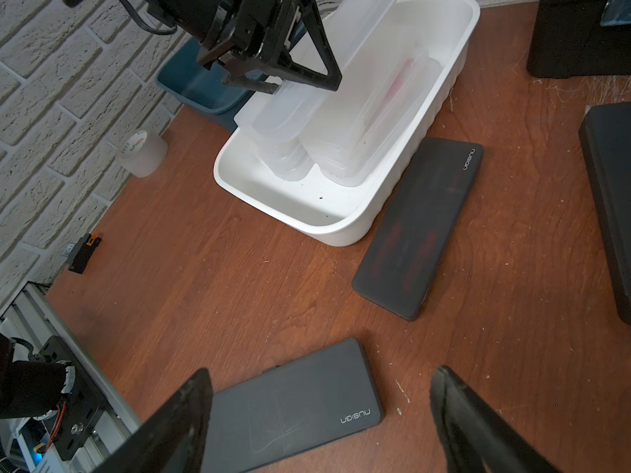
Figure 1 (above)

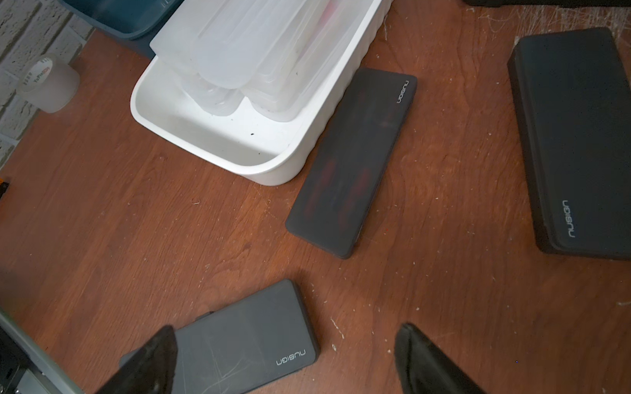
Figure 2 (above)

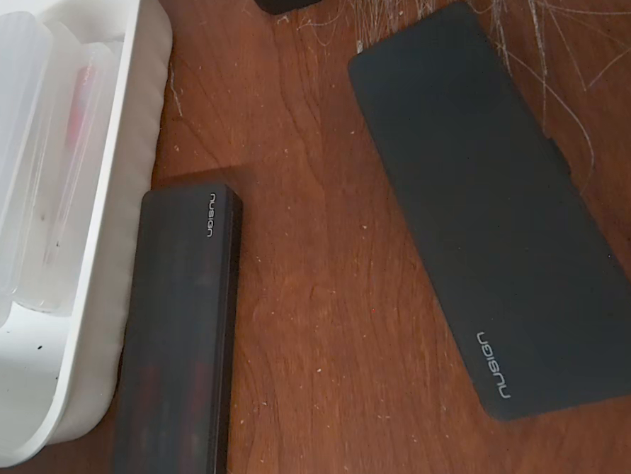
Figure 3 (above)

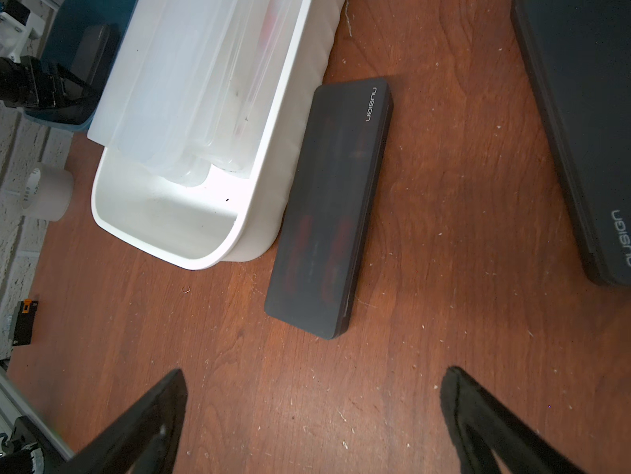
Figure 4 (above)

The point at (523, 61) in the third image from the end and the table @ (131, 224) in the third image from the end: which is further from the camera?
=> It's the table @ (131, 224) in the third image from the end.
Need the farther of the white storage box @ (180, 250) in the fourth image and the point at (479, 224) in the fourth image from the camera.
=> The white storage box @ (180, 250) in the fourth image lies farther out.
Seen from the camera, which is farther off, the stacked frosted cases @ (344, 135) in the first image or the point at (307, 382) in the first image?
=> The stacked frosted cases @ (344, 135) in the first image is further away.
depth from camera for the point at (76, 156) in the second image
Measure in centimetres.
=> About 38.9 cm from the camera.
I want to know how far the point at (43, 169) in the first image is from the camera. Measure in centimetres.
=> Approximately 55.0 cm.
